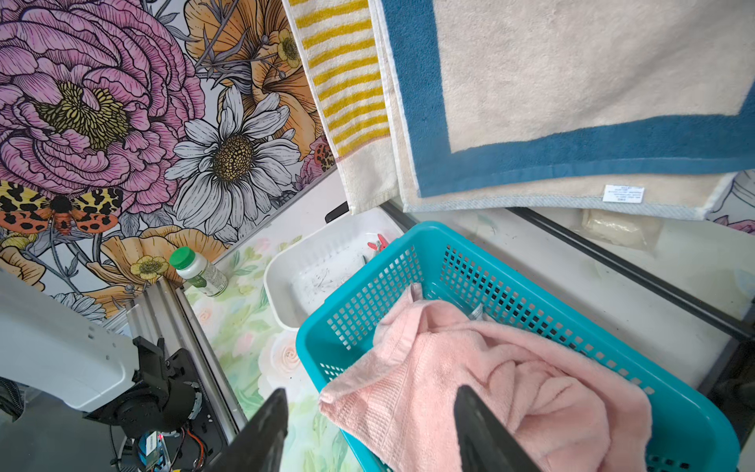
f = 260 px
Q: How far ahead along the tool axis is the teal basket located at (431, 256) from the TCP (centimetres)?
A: Around 30.3 centimetres.
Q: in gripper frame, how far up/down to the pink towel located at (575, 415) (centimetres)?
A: Down by 16.4 centimetres.
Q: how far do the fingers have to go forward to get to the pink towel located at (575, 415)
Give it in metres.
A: Around 0.101 metres.
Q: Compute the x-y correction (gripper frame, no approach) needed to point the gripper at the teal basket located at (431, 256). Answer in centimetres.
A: Right by 9.2 centimetres; down by 11.1 centimetres.
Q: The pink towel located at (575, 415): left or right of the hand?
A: Right.
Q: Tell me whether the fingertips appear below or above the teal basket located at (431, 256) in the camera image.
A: Below.
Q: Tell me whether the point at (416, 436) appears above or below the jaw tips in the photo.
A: Below.
